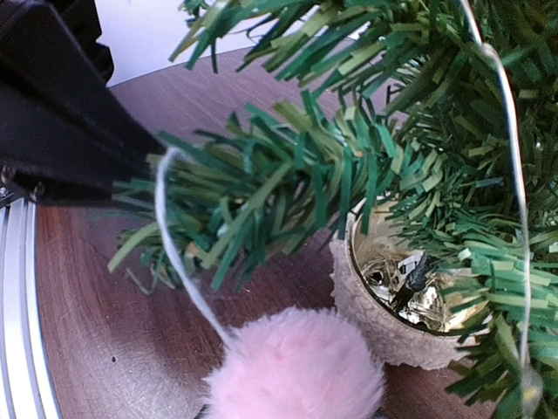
<question>depth check: the spot at 152,107 vs the spot at 479,92, which is farther
Tell me briefly.</question>
<answer>I'd go with the spot at 152,107.</answer>
<question>How distant is the spot at 152,107 from the spot at 500,63, in cm? Round it. Tell me briefly.</question>
<answer>roughly 43 cm</answer>
<question>Hey, which is nearer the camera, the spot at 77,348 or the low branch @ 289,188? Tell me briefly.</question>
<answer>The low branch @ 289,188 is closer.</answer>
<question>Tell me the distance from the camera to the spot at 64,257. Report lengths in cm. Round it. Tell me briefly.</question>
<answer>20 cm or so.</answer>
<question>Need to know if the spot at 259,99 is further from the camera than the spot at 500,63. (yes/no)</question>
<answer>yes</answer>
